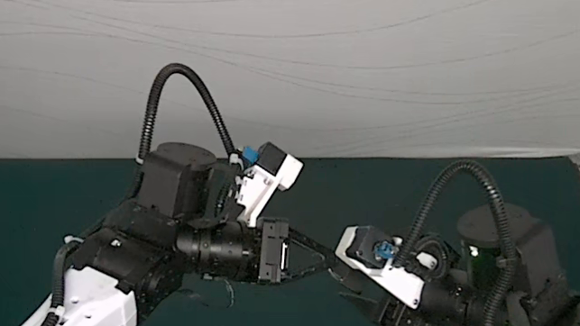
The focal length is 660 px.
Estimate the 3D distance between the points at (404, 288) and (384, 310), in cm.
3.2
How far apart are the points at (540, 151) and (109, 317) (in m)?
1.023
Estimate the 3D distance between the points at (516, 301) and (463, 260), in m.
0.053
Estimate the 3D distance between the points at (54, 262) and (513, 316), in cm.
38.1
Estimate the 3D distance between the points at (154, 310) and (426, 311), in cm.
25.2
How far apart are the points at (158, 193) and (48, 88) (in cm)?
56.6
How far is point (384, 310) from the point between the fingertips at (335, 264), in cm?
9.5
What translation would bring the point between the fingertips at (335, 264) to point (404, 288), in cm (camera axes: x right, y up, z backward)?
5.4, -1.7, 9.4
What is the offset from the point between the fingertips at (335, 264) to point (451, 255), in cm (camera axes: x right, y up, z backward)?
10.8, 1.3, 6.0
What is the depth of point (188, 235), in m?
0.643
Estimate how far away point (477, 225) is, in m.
0.542
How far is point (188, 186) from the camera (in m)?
0.612
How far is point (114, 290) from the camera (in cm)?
54.4
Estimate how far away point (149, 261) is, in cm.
57.3
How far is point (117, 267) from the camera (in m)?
0.569
